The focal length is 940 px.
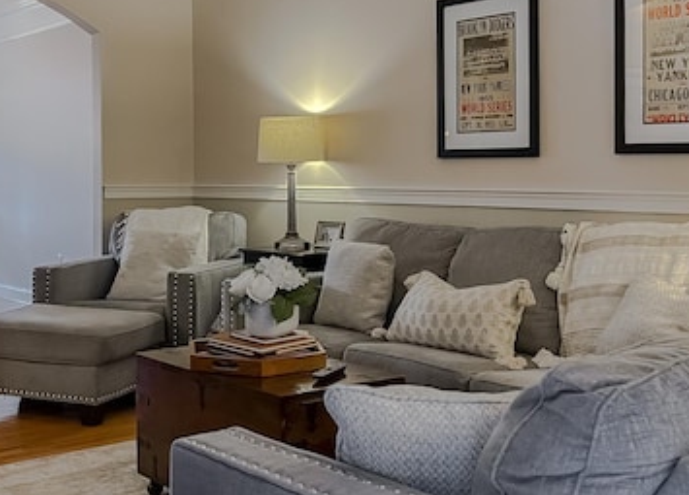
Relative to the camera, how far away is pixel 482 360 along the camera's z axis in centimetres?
345

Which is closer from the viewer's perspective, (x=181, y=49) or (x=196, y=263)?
(x=196, y=263)

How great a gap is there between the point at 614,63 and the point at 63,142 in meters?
4.63

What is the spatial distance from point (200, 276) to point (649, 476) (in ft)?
11.5

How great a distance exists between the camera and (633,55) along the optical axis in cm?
382

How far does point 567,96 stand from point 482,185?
1.95ft

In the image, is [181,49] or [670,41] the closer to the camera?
[670,41]

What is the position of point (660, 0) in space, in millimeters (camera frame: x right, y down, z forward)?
(1220, -959, 3721)

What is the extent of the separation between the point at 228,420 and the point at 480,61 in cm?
220

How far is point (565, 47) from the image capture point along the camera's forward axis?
4080 millimetres

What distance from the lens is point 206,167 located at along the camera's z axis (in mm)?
6049

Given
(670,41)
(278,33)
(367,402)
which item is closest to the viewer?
(367,402)

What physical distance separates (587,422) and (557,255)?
2602mm

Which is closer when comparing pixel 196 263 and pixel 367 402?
pixel 367 402

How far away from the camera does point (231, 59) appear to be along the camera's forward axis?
5.77 m

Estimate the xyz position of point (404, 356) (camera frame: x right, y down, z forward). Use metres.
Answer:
(0.22, 0.40, 3.52)

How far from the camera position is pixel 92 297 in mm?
5067

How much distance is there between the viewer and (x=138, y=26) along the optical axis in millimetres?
5799

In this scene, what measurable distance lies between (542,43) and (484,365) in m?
1.57

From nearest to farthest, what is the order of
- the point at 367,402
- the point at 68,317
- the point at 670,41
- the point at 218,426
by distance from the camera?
the point at 367,402 → the point at 218,426 → the point at 670,41 → the point at 68,317

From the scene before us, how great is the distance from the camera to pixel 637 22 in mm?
3795

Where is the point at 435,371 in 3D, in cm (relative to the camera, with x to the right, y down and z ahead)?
(31, 43, 336)

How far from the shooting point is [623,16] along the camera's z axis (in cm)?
383
